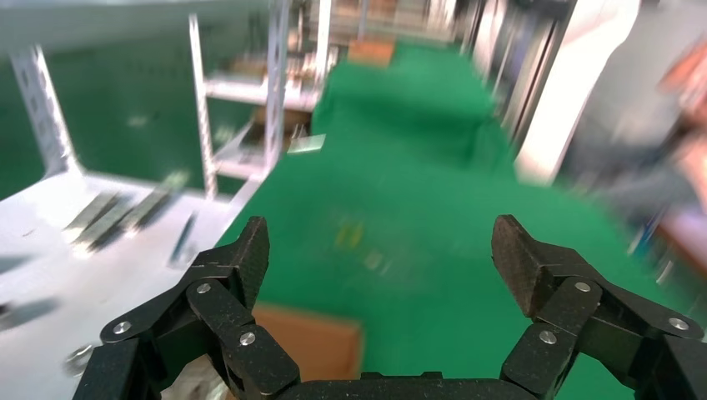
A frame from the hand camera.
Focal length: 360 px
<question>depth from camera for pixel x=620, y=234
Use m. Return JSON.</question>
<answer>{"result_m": 0.580}</answer>
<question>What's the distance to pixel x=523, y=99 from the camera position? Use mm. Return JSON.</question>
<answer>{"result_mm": 1811}</answer>
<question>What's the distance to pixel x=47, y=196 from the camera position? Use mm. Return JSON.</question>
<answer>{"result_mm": 677}</answer>
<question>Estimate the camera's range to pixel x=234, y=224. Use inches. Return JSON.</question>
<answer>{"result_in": 19.4}</answer>
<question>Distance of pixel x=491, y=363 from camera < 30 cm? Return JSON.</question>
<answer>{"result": false}</answer>
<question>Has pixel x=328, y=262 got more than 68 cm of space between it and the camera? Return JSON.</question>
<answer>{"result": false}</answer>
